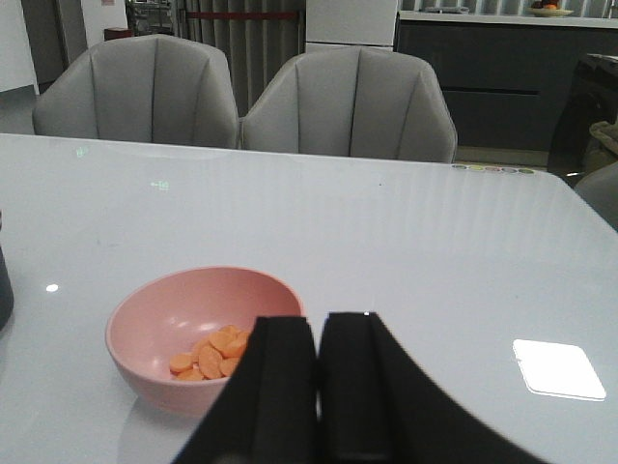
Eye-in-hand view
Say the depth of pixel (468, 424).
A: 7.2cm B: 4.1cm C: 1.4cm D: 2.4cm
A
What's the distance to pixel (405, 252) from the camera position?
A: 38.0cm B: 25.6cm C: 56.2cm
C
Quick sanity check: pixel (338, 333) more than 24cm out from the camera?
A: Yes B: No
B
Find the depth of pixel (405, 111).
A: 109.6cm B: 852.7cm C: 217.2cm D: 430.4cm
A
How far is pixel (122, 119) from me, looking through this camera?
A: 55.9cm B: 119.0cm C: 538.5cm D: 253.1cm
B
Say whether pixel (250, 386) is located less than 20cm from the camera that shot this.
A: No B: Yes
B
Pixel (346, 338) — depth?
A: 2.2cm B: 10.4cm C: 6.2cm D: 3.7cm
B
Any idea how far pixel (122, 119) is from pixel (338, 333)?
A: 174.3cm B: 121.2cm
B
